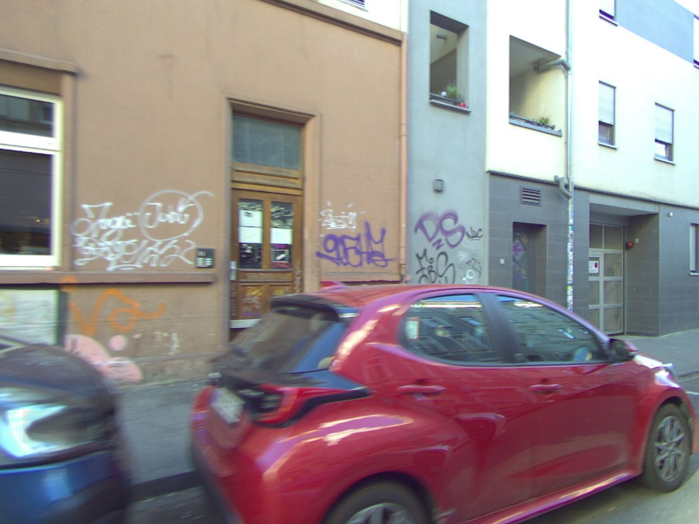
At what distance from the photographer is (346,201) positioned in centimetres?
674

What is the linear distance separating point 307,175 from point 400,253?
6.29 feet

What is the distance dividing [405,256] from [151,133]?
4112 mm

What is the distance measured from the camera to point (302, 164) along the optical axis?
6.46 meters

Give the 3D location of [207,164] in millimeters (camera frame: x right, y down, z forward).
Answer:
(-1826, -1207, 5761)

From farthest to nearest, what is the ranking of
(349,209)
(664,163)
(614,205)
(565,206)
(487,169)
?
(664,163)
(614,205)
(565,206)
(487,169)
(349,209)

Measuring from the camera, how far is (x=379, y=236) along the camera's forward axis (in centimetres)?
699

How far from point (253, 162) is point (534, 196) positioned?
5.75m

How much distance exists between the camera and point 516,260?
9.02m

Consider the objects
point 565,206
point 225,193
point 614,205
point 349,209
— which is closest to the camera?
point 225,193

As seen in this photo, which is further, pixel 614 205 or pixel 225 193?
pixel 614 205

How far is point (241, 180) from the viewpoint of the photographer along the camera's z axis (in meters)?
6.14

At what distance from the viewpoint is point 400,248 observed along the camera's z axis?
23.5ft

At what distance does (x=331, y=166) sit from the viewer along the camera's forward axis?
6.59m

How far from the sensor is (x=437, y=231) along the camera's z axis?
7.71m

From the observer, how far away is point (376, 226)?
6936mm

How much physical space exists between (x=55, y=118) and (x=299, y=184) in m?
2.97

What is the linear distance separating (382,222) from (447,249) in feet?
4.94

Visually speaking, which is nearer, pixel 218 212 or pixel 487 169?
pixel 218 212

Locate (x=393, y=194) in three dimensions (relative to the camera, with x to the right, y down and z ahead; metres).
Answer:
(0.72, -1.05, 7.14)

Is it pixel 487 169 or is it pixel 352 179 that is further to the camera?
pixel 487 169

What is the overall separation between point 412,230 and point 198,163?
11.6 ft

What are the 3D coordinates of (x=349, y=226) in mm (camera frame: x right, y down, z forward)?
(-9, -527, 6749)
